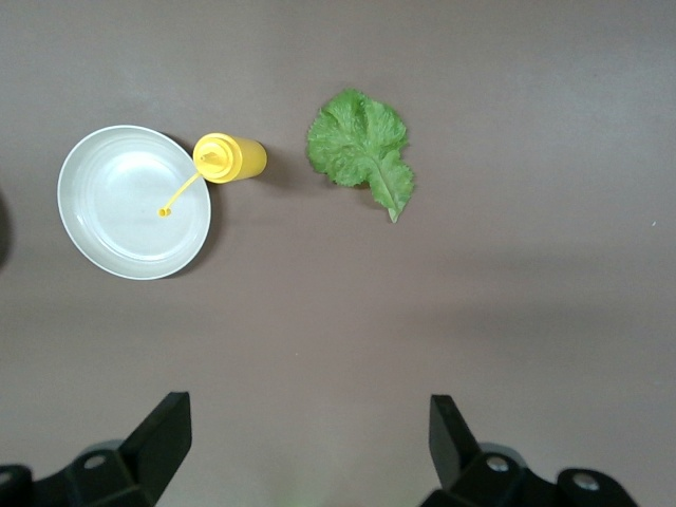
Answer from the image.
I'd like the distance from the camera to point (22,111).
~524 millimetres
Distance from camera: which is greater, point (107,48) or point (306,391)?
point (306,391)
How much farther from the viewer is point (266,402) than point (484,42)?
~116 millimetres
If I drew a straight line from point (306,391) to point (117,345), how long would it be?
~285 millimetres
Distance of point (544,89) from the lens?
~503 millimetres
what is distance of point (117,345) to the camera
~595 millimetres
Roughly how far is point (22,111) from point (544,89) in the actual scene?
~665 millimetres
